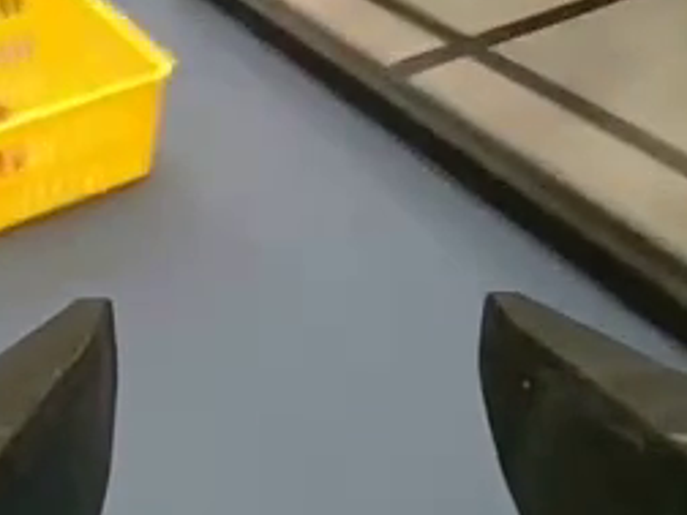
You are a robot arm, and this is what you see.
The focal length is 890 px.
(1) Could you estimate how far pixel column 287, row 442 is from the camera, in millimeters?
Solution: About 283 mm.
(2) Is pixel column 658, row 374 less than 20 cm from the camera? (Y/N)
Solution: Y.
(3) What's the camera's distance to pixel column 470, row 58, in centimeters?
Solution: About 219.8 cm.
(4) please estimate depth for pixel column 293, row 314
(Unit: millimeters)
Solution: About 325 mm.
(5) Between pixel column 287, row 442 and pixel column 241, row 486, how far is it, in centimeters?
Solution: About 2.1 cm.
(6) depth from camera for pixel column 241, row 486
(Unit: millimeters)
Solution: About 269 mm.
